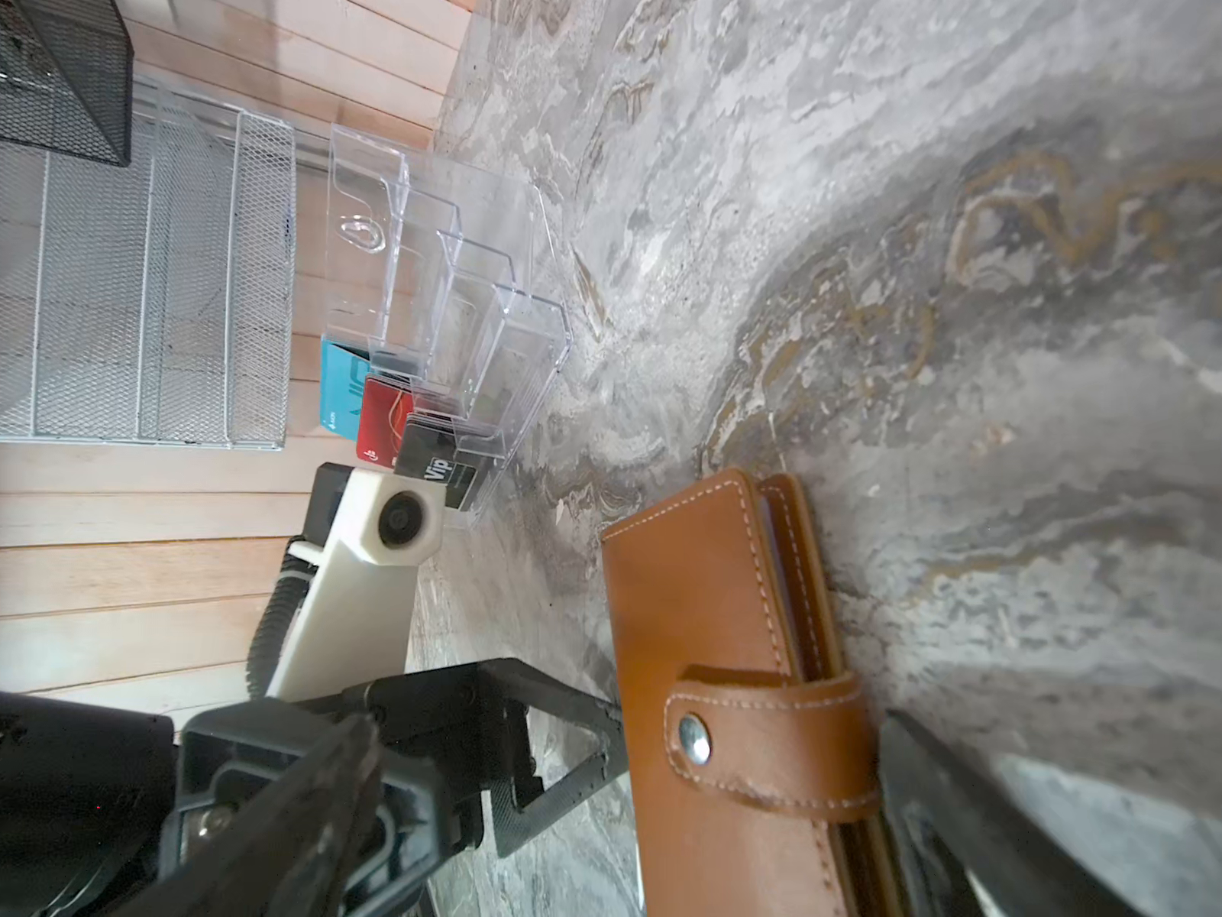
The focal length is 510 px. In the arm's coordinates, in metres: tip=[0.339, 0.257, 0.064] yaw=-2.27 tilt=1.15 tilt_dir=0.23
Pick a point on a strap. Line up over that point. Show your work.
Strap: at (793, 743)
Where the gripper would land: (707, 719)
Error right in the picture ≈ 0.018 m
Error up in the picture ≈ 0.001 m
Picture right, in the arm's axes = (cos(yaw), sin(yaw)) = (cos(-2.27), sin(-2.27)) = (-0.644, -0.765)
Picture up, in the arm's axes = (-sin(yaw), cos(yaw)) = (0.765, -0.644)
Move = error right × picture right + error up × picture up = 0.018 × (-0.644, -0.765) + 0.001 × (0.765, -0.644) = (-0.011, -0.014) m
Target = tip + move = (0.339, 0.257) + (-0.011, -0.014) = (0.328, 0.243) m
Length of the move = √((-0.011)² + (-0.014)²) = 0.018 m
Lined up before moving (within 0.02 m)? 0.018 < 0.02, so yes
